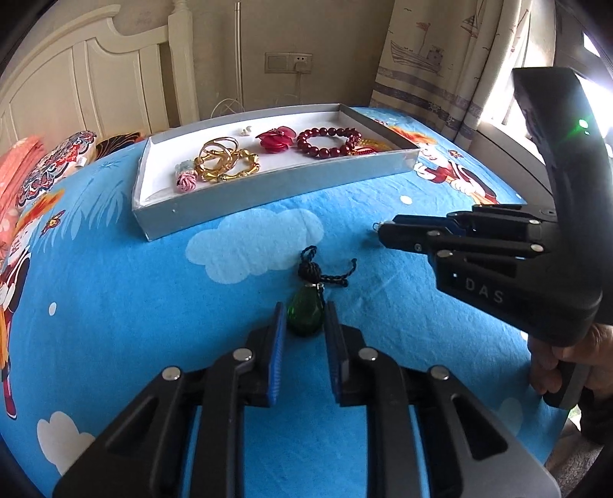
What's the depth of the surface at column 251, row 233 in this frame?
About 167mm.
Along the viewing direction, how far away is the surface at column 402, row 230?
About 144mm.
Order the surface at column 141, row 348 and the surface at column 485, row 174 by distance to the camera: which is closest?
The surface at column 141, row 348.
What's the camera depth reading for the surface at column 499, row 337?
About 121mm.
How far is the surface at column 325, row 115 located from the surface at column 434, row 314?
About 318mm.
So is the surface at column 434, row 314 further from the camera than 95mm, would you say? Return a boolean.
True
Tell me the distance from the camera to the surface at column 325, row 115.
About 320mm.
